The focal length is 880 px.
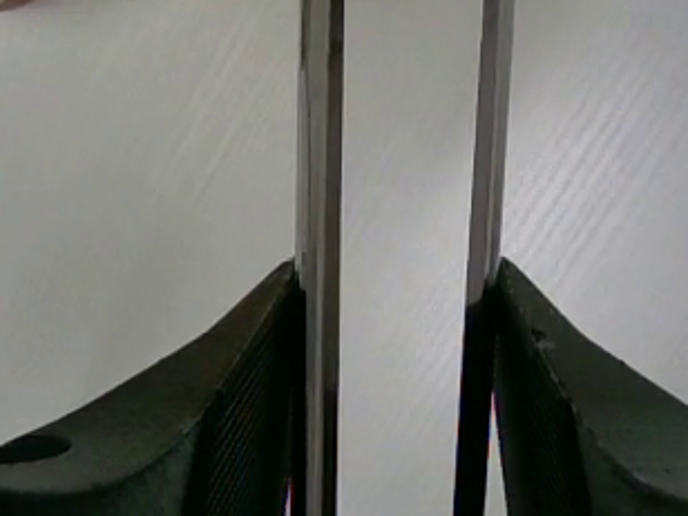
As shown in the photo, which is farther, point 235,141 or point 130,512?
point 235,141

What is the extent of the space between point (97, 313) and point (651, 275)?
9.14 inches

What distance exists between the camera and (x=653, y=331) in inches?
13.65

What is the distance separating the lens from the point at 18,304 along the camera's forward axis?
39.4cm

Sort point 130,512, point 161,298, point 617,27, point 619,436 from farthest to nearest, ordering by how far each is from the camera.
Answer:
1. point 161,298
2. point 617,27
3. point 619,436
4. point 130,512

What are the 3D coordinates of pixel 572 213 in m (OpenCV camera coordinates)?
(0.090, -0.018, 0.337)

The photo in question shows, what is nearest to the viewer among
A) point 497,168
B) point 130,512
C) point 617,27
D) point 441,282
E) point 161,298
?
point 130,512

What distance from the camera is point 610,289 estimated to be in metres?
0.344

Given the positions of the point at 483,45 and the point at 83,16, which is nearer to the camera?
the point at 483,45

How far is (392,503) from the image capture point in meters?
0.393

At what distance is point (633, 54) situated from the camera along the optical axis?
0.314 m

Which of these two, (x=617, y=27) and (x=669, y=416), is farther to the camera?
(x=617, y=27)

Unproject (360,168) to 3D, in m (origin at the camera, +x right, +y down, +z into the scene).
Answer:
(0.007, -0.036, 0.347)

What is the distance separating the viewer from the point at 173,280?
0.377 meters

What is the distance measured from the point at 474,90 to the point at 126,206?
152 millimetres

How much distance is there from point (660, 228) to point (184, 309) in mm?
198

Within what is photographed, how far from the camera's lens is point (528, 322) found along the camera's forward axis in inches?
4.54

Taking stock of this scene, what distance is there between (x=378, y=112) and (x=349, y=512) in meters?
0.178

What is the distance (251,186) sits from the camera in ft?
1.173

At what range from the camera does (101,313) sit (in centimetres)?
38.8

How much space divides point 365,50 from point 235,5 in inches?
2.10

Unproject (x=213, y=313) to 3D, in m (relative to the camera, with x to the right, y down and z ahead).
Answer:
(-0.054, 0.023, 0.379)

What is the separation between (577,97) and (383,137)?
0.077m
